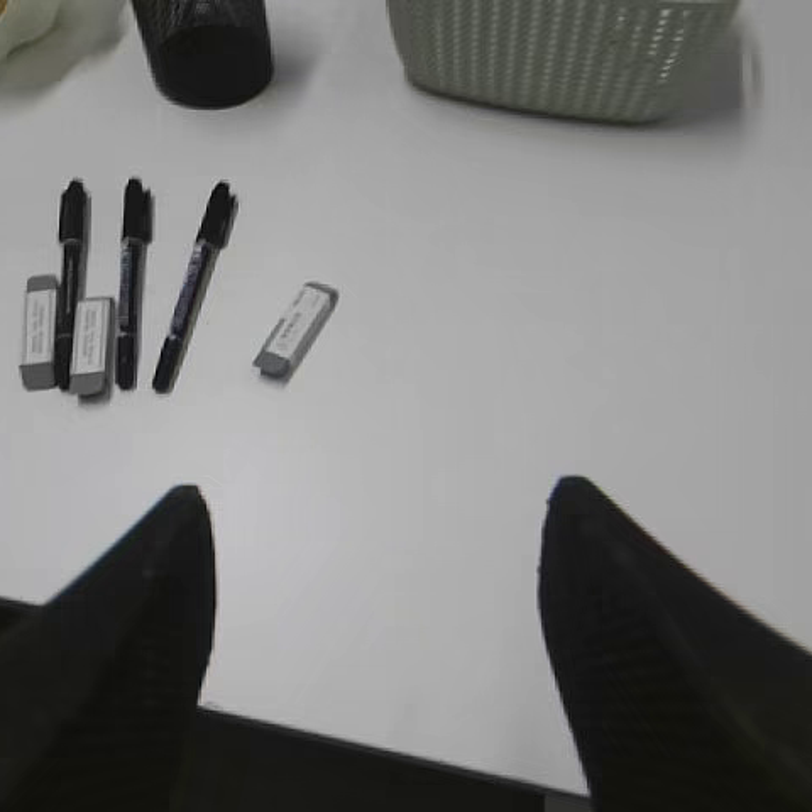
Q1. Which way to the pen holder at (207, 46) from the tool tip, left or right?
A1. left

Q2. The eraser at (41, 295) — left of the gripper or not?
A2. yes

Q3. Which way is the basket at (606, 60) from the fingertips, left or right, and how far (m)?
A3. right by 0.130 meters

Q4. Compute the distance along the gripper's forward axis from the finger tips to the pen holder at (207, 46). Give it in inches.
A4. roughly 16.3 inches

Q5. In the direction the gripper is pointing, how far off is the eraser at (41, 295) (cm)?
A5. roughly 30.1 centimeters

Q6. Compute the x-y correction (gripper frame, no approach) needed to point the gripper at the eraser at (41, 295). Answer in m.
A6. left by 0.164 meters, down by 0.063 meters

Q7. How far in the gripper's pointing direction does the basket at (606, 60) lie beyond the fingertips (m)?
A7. roughly 0.381 meters

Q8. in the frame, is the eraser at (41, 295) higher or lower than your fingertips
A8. higher

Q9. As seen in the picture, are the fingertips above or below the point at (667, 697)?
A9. above

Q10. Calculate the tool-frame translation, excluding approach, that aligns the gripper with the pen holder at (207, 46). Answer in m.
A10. left by 0.091 meters, up by 0.047 meters

